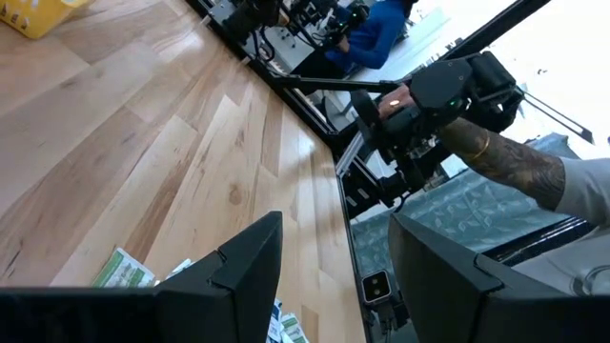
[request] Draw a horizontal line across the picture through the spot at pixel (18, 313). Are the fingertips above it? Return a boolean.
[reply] True
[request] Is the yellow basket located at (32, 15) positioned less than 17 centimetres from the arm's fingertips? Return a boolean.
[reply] False
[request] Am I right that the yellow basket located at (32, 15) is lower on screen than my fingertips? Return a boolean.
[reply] False
